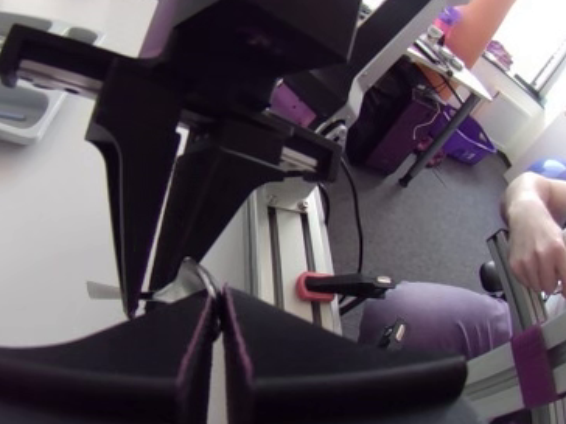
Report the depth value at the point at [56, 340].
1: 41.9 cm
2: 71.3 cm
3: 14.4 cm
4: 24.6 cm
4
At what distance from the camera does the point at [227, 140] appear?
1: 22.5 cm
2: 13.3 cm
2
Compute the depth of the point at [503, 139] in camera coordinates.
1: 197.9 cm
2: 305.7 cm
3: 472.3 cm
2
